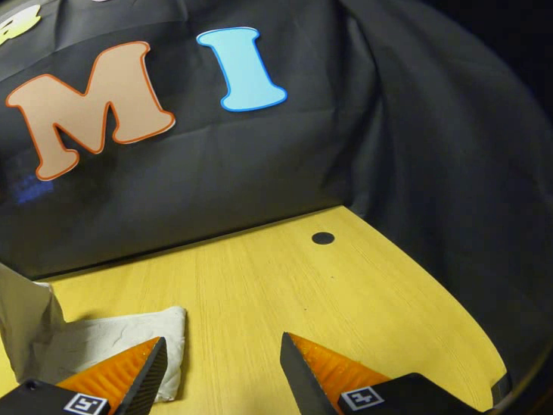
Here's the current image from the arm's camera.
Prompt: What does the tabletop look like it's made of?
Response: Light yellowish wood

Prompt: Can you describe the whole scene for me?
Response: A pair of gripper fingers with orange inner pads reaches over a light, yellowish tabletop. A pale, cloth-like item lies at the left, and a small black circle sits farther back on the surface. Dark fabric hangs behind, decorated with large colourful letters.

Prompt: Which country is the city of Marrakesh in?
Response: Marrakesh is in Morocco.

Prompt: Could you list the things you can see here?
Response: Table, dark fabric, two letter cutouts, white cloth-like item, gripper fingers

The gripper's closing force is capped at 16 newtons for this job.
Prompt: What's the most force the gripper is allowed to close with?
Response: The gripper may close with at most 16 newtons.

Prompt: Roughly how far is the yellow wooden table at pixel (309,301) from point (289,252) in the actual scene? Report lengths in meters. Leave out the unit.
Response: 0.170

